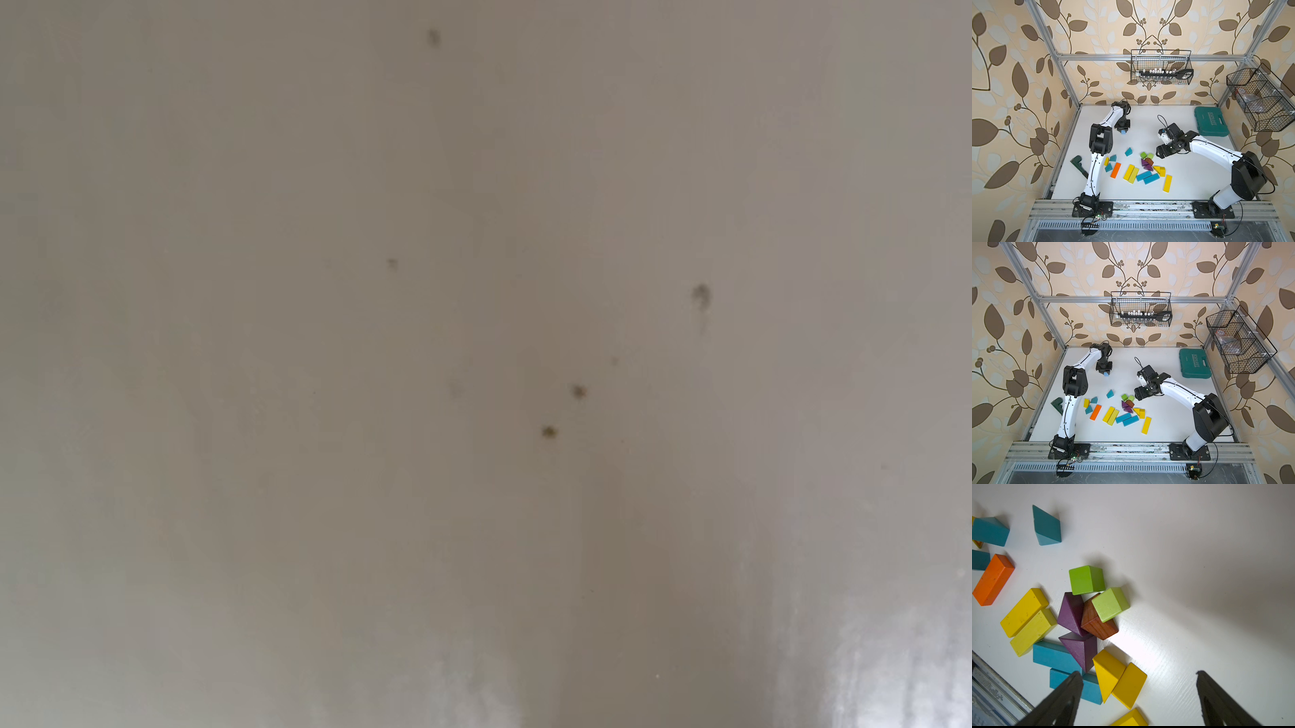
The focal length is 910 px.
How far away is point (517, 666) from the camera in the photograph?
9.4 centimetres

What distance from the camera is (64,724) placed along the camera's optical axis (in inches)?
4.20

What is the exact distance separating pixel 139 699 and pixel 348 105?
0.206 feet

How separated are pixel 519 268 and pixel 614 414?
15 millimetres

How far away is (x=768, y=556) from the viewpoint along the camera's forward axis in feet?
0.277

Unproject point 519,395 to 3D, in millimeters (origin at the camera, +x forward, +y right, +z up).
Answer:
(85, 4, -3)

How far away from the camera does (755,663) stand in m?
0.088

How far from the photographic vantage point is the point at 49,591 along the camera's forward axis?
10.2cm

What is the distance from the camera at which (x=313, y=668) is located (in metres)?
0.099

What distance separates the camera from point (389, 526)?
92 millimetres

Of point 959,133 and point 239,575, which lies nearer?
point 959,133

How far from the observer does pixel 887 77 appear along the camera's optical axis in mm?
71

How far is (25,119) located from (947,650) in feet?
0.307

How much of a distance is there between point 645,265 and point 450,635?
0.134 feet

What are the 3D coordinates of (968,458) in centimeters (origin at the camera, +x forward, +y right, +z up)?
(7.7, 4.4, -0.8)

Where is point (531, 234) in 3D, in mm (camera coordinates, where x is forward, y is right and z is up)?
(81, 5, 10)

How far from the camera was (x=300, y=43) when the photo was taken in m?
0.082

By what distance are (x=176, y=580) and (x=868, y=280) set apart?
7.3 cm
